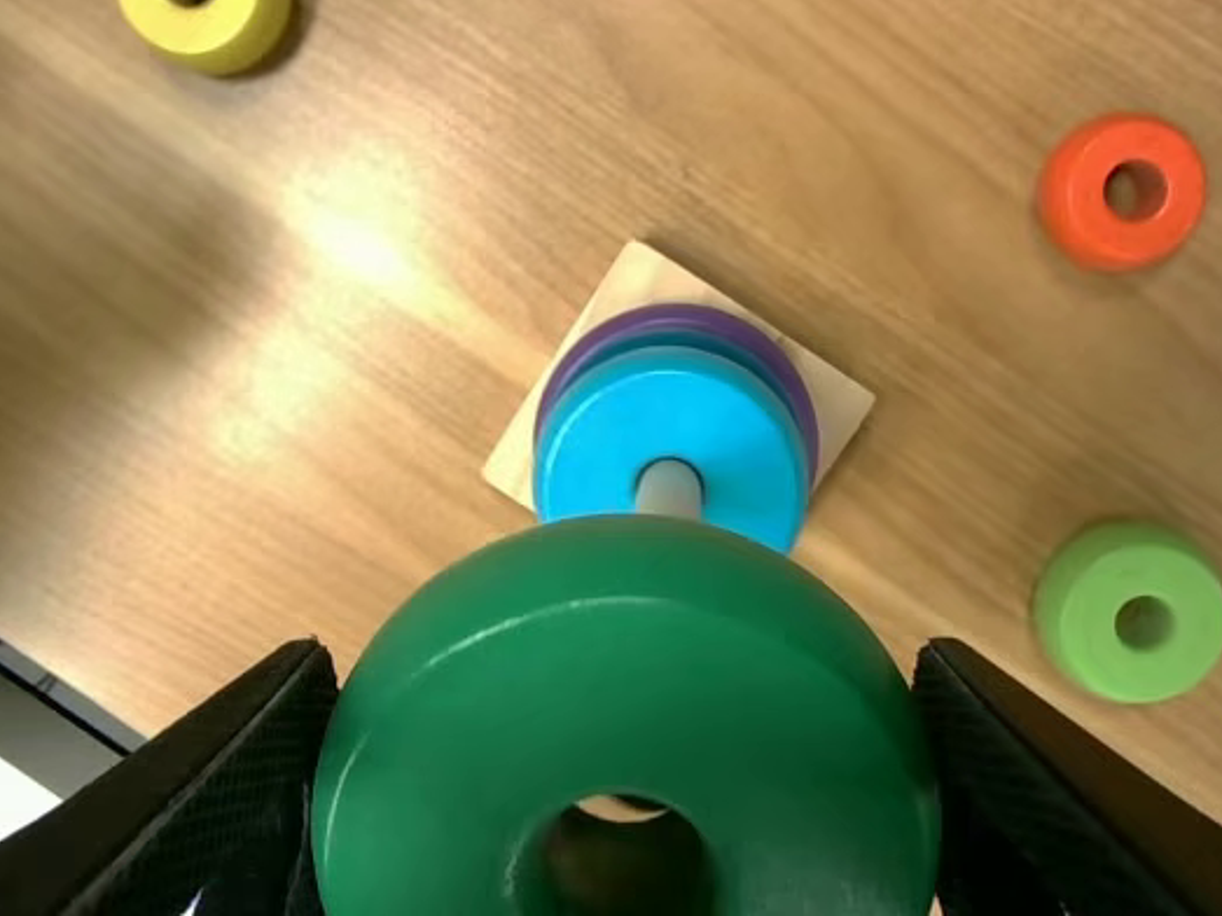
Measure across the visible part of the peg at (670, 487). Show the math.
Physical size ≈ 1.4 cm
Endpoints: (638, 483), (701, 492)
Size in pixels = sqrt((701 - 638)^2 + (492 - 483)^2) = 64 px
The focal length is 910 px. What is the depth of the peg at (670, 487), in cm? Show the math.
Depth = focal length * physical size / size in pixels = 910 * 1.4 / 64 = 19.9 cm
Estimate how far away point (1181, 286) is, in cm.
26.8
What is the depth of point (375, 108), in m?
0.275
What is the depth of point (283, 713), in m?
0.081
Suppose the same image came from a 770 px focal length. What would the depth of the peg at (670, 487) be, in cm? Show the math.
Depth = focal length * physical size / size in pixels = 770 * 1.4 / 64 = 16.8 cm
